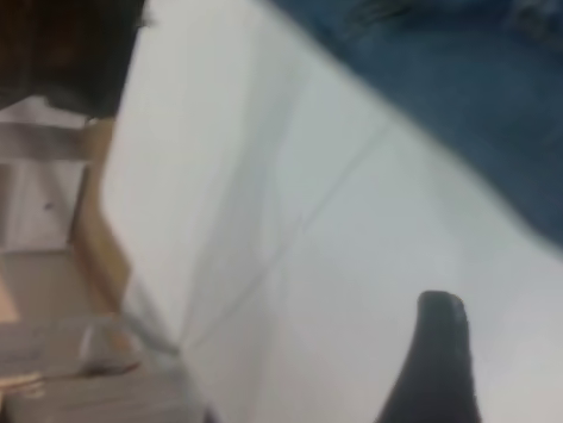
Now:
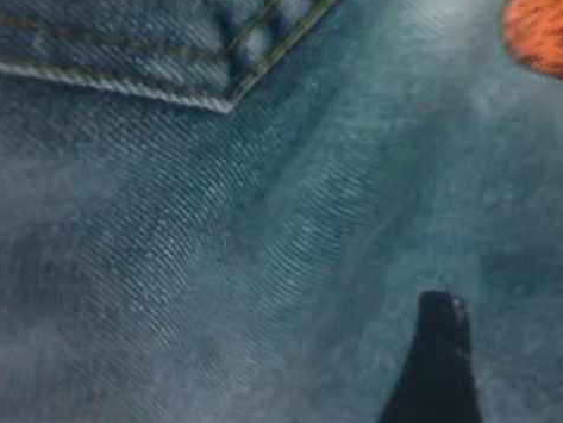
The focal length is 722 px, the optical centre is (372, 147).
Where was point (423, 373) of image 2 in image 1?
on the gripper
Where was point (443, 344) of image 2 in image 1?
on the gripper
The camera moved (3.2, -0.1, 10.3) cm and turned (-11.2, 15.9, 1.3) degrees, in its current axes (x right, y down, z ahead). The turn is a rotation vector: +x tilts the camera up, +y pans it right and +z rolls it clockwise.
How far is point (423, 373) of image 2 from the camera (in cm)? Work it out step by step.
Match in image 1: it moves with the camera, so can't triangulate
Depth ≈ 9.7 cm
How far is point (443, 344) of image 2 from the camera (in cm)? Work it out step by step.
Match in image 1: it moves with the camera, so can't triangulate
Depth ≈ 10.4 cm
